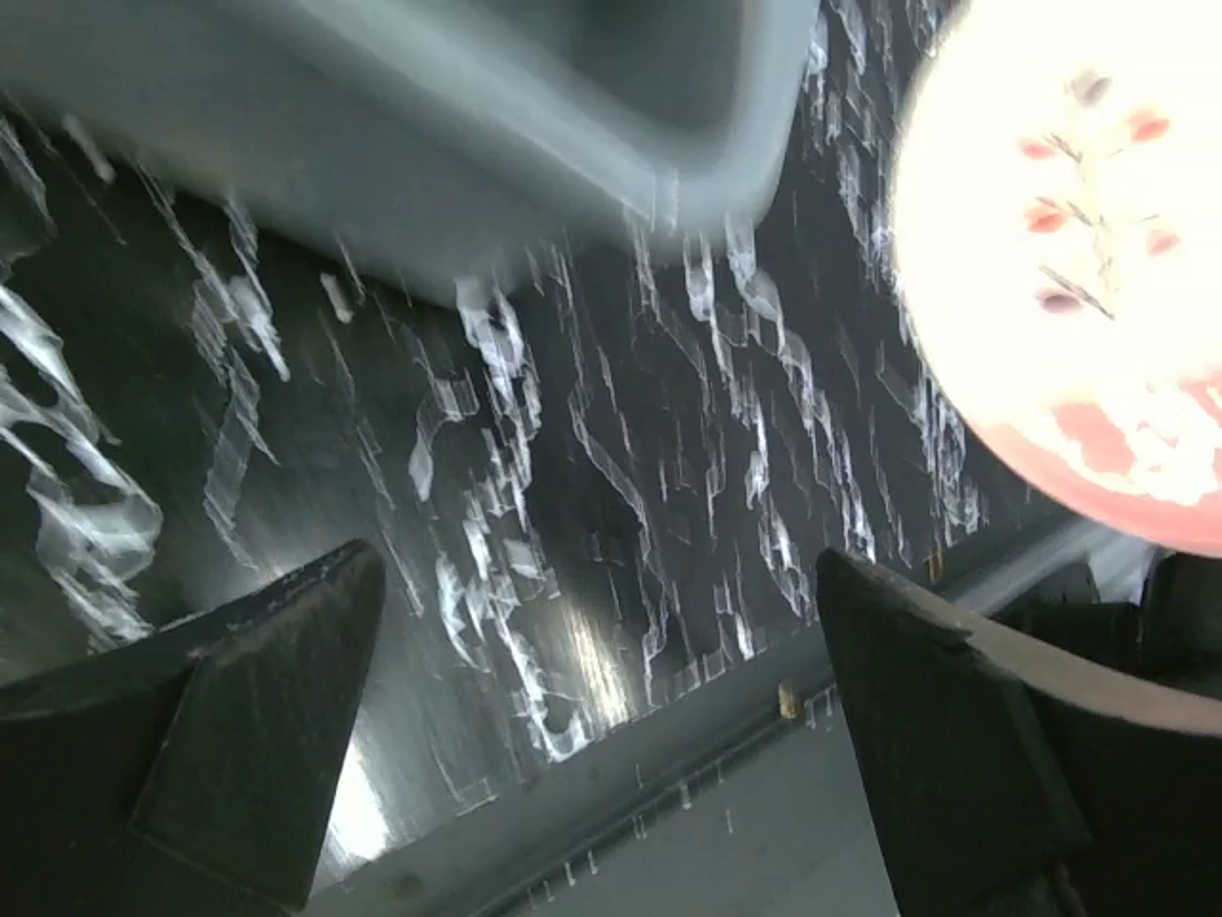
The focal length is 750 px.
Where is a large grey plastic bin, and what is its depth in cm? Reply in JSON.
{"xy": [434, 138], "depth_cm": 17.5}
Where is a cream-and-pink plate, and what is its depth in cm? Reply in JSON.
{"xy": [1058, 186], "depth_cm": 23.0}
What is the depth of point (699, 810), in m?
0.328
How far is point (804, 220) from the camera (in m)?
0.457
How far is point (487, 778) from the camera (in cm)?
28.3
